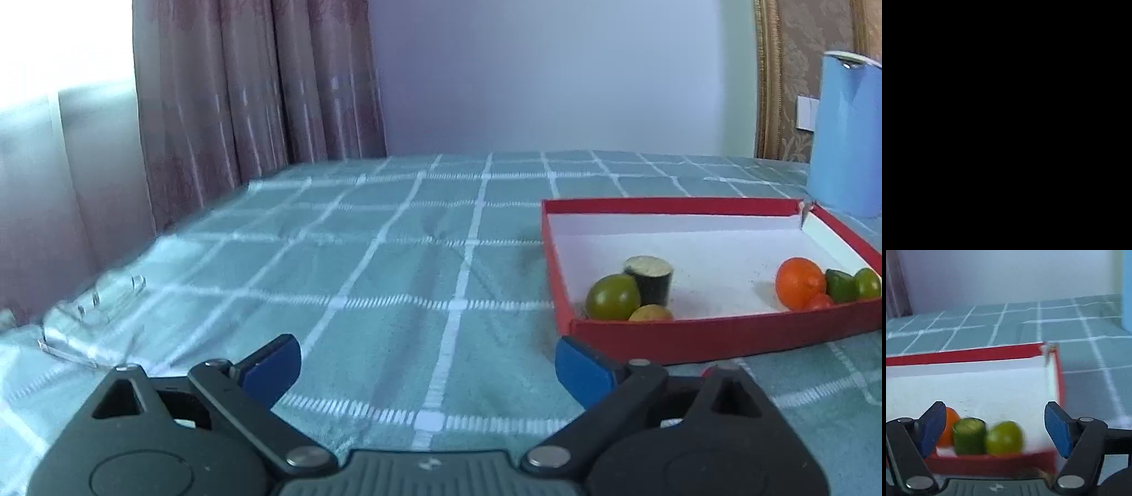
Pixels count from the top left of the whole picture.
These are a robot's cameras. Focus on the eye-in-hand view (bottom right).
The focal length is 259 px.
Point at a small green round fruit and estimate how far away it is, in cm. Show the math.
Position in the image: (1003, 438)
Opposite edges: (986, 438), (1024, 438)
Size in the image = 1024 - 986 = 38 px
True size ~ 3.2 cm
Depth = focal length * true size / size in the image = 259 * 3.2 / 38 = 21.8 cm
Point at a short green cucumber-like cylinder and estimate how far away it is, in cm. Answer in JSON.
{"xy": [968, 435], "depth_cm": 21.6}
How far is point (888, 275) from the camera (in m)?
1.373
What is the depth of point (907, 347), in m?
0.522
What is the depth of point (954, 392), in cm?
33.1
